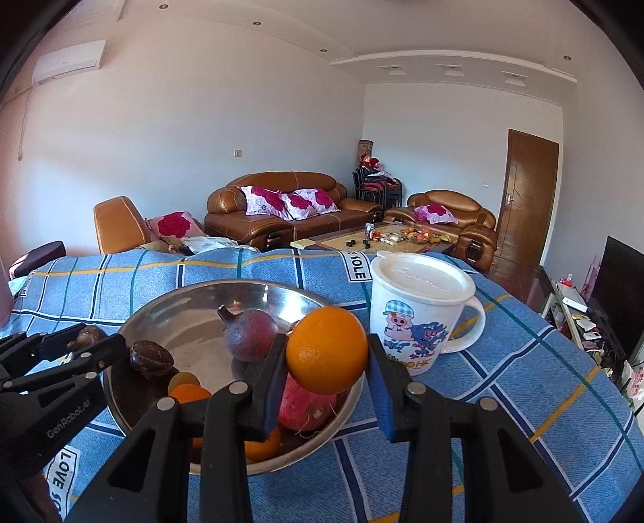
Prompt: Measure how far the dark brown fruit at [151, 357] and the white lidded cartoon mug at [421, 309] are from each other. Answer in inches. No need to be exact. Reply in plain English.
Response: That's roughly 9 in.

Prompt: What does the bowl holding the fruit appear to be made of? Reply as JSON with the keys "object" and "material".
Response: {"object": "bowl", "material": "metal"}

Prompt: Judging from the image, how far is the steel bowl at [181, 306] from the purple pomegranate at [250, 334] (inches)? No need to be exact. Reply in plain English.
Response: About 5 in apart.

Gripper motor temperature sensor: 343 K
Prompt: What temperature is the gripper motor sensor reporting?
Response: 343 K

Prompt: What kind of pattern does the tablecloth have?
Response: It has a plaid pattern of crossing stripes on blue.

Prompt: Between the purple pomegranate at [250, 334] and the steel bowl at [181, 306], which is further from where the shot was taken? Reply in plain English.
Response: The steel bowl is deeper.

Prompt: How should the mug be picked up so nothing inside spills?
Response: Keep it upright and grip gently

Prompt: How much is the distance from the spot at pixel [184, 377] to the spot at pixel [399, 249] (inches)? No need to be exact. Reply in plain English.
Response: It's about 62 in.

